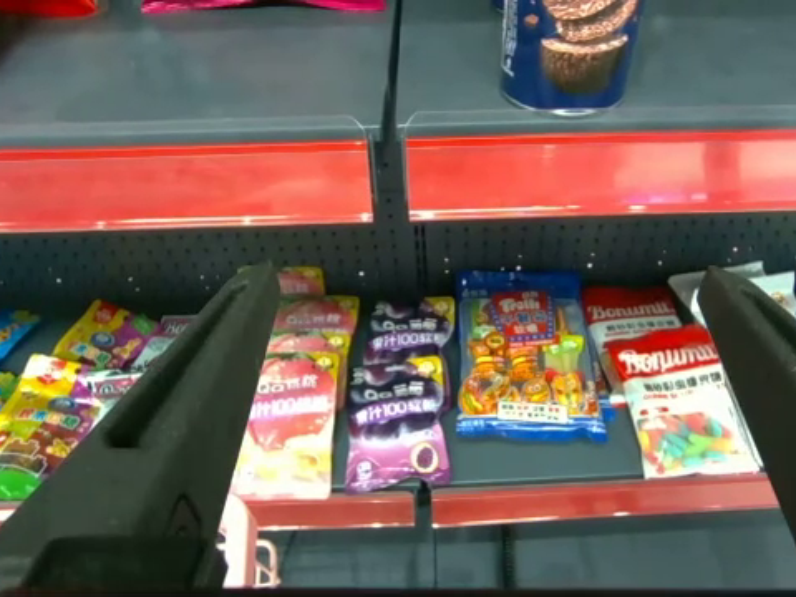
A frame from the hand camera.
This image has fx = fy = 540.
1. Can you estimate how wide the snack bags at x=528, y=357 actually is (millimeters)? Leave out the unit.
160
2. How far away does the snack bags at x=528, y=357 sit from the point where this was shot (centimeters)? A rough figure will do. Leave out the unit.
63
